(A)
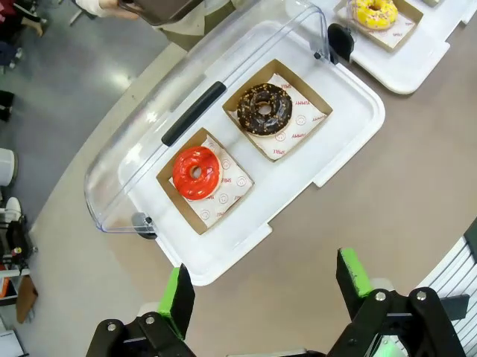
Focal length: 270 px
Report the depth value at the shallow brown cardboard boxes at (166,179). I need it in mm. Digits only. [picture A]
486

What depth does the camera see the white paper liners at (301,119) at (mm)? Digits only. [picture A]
441

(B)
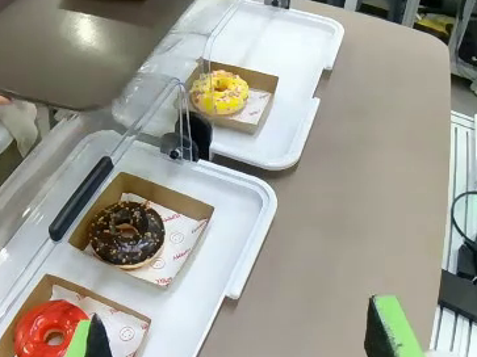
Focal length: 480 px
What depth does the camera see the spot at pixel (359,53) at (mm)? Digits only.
926

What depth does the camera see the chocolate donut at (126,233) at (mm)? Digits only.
568

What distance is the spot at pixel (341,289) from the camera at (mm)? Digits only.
579

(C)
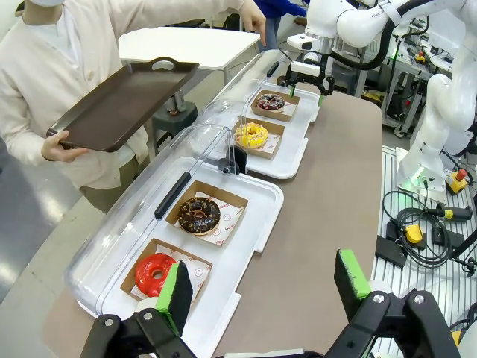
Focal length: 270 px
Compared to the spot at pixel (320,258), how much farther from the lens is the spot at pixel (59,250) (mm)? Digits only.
884

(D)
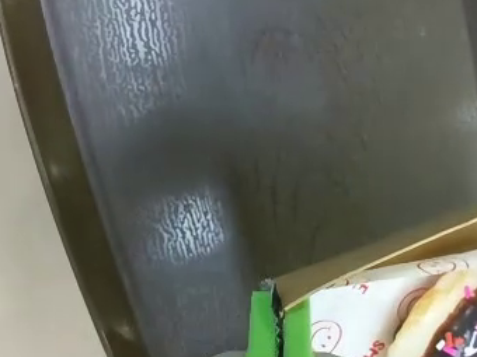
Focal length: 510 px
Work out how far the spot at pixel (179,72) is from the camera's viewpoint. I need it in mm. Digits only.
284

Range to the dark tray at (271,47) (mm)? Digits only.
293

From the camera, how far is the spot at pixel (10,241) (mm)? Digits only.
479

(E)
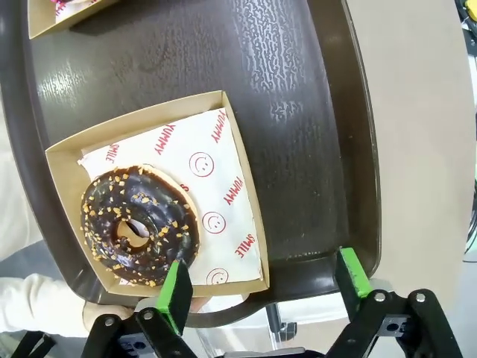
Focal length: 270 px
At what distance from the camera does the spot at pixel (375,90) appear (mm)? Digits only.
344

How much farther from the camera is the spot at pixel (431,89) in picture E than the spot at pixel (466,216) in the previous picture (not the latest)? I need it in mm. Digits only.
162

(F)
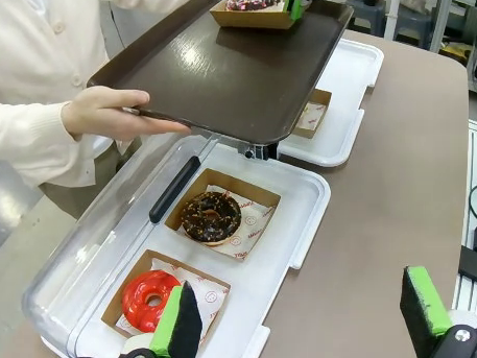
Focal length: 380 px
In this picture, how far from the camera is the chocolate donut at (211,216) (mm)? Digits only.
585

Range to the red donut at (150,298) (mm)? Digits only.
501

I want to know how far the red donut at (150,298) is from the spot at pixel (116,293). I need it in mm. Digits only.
50

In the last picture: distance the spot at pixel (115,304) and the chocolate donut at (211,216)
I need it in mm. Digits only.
198

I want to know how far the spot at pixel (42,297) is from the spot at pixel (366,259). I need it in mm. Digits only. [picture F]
501

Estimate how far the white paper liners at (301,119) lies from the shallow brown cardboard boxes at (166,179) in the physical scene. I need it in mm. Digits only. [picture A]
263

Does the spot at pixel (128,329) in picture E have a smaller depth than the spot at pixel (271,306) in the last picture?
Yes.

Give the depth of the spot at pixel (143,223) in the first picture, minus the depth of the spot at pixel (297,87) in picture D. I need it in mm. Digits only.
164

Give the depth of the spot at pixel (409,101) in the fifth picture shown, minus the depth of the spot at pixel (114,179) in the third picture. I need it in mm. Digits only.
-446

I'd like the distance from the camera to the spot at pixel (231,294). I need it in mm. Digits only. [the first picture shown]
453

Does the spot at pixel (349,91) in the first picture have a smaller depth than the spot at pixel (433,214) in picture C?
Yes.

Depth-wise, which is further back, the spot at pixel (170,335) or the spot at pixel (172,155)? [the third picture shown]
spot at pixel (172,155)

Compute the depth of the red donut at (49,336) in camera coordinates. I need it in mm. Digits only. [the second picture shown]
471

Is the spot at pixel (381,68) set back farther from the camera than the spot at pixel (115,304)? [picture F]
Yes.

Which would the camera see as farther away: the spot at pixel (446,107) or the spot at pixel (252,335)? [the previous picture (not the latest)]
spot at pixel (252,335)

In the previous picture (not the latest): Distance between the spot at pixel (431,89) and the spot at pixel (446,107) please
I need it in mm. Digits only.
41

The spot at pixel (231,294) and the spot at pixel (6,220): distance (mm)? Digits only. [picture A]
2773

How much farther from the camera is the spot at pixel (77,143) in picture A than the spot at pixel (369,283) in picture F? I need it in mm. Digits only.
1293

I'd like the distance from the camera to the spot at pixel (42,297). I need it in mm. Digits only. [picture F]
498

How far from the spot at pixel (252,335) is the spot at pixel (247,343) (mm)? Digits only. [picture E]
48

